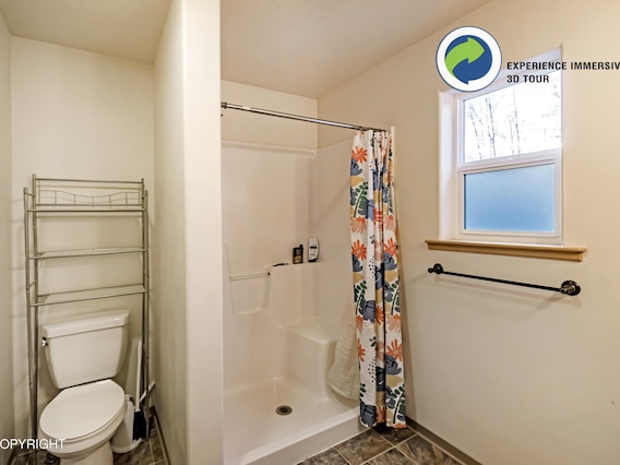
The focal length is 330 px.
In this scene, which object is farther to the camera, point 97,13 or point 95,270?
point 95,270

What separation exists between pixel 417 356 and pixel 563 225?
1074 mm

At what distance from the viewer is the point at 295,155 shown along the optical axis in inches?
109

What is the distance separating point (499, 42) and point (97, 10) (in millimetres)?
1980

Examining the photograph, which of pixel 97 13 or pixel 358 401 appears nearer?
pixel 97 13

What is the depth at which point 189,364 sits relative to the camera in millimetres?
1297

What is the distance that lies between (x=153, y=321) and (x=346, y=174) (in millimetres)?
1743

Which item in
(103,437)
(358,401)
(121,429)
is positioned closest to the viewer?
(103,437)

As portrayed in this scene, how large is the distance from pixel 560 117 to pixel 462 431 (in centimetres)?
164

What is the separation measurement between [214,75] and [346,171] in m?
1.36

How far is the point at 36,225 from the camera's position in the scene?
1.81m

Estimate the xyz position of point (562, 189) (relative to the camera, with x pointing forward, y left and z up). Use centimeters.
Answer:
(143, -107, 18)

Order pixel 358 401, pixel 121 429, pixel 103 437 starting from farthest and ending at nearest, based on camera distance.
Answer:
pixel 358 401, pixel 121 429, pixel 103 437

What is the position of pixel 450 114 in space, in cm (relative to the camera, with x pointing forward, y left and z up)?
(191, -80, 68)

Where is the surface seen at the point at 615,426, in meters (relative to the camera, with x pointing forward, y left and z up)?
(1.31, -1.17, -0.75)

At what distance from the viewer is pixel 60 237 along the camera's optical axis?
6.31ft

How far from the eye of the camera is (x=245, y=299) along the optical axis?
248cm

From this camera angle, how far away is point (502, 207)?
172cm

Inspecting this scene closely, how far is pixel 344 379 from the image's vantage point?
2.21 metres

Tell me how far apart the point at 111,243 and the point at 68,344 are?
633 millimetres

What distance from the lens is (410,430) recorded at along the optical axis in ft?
6.68

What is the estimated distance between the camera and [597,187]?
1333 mm

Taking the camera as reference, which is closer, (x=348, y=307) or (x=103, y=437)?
(x=103, y=437)
